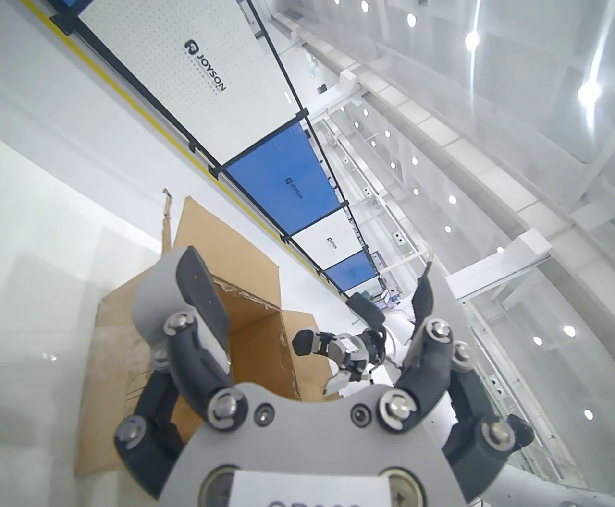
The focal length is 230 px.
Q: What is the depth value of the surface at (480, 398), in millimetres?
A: Approx. 71 millimetres
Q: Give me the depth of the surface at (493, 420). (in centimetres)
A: Approx. 6.4 centimetres
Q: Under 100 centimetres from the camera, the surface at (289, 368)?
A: Yes
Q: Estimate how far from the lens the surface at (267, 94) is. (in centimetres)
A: Approx. 201.6 centimetres
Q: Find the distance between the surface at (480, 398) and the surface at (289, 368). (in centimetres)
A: Approx. 46.8 centimetres
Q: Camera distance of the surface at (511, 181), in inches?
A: Approx. 169.4 inches
